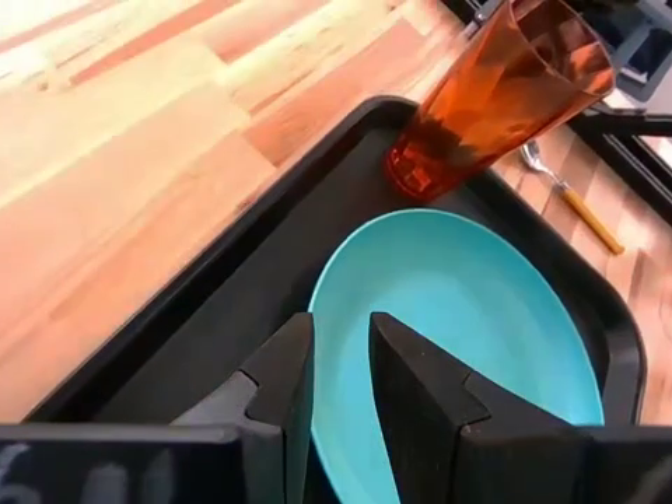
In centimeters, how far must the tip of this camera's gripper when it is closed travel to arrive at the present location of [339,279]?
20.2

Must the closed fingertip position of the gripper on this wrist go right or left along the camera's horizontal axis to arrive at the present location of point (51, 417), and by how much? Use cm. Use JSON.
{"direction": "left", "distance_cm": 13.8}

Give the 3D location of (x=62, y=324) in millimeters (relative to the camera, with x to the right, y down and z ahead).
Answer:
(-151, 40, 239)

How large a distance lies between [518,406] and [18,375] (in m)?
0.248

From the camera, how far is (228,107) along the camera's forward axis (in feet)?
1.155

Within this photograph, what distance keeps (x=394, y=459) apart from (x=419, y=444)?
16 millimetres

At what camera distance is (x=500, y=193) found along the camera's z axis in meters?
0.445

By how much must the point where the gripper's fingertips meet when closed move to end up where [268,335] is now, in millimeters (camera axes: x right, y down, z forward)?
(-47, 34, 182)

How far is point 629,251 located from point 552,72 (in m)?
0.354

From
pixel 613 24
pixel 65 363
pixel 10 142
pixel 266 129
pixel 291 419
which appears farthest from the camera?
pixel 613 24

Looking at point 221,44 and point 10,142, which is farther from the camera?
point 221,44

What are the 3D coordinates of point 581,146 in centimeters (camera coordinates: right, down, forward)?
(30.8, -13.3, 59.0)

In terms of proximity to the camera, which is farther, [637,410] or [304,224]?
[637,410]

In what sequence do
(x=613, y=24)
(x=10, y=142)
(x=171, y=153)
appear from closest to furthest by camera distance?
(x=10, y=142), (x=171, y=153), (x=613, y=24)

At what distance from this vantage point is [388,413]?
89 mm

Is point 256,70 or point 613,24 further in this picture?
point 613,24

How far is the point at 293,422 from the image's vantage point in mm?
62

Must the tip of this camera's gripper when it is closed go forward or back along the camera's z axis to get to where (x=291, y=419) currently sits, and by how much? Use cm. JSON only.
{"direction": "back", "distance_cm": 4.9}

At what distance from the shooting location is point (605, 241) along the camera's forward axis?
1.724ft

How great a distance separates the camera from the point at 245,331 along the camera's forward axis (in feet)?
0.935

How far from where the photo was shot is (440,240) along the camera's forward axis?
0.369 meters

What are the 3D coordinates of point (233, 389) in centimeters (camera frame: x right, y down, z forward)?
(-1.5, 2.1, 6.7)

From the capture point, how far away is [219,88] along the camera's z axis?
1.163ft

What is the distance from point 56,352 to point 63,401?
35 millimetres

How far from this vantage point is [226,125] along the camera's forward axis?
0.345 metres

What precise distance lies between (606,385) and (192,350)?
372 millimetres

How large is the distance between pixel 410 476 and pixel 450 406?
2.2 centimetres
